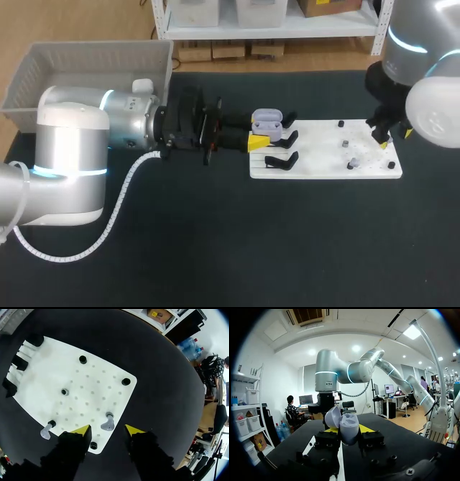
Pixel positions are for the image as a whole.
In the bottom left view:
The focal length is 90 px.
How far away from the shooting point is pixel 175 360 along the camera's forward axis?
0.187 metres

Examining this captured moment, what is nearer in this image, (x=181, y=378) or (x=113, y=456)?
(x=113, y=456)

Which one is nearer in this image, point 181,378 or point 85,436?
point 85,436

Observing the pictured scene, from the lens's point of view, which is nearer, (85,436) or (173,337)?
(85,436)

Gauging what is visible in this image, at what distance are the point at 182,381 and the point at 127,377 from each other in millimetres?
172

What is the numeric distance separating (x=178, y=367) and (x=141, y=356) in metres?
0.125

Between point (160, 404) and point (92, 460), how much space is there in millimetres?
182

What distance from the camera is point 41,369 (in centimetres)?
11.8

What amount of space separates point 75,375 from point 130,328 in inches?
6.46

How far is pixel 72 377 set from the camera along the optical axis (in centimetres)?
13.1

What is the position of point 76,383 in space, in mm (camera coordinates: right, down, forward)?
(-61, -19, 133)

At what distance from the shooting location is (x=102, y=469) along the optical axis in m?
0.140

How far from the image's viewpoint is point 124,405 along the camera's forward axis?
0.147 meters

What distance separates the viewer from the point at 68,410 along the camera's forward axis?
12.9 cm

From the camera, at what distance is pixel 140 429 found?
0.518ft

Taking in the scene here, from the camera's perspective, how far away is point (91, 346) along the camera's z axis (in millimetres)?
144

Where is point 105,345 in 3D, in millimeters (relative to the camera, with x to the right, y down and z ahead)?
(-16, -94, 149)

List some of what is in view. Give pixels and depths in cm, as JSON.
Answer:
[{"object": "earbud", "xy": [107, 422], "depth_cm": 11.1}]
